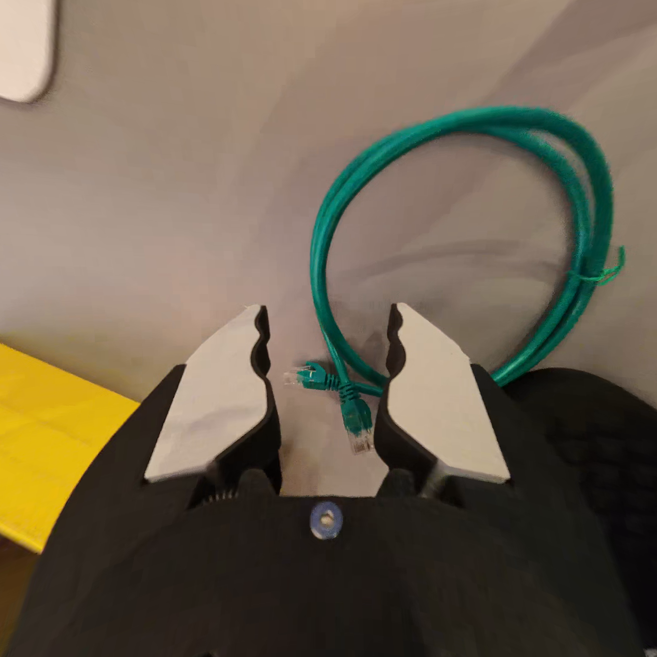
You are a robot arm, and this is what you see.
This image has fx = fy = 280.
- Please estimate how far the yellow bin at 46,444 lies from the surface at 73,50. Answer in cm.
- 23.5 centimetres
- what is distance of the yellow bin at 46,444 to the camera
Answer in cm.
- 15.3 centimetres
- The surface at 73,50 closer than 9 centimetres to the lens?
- no
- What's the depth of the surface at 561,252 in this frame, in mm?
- 144 millimetres
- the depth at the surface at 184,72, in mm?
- 160 millimetres
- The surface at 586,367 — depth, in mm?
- 154 millimetres
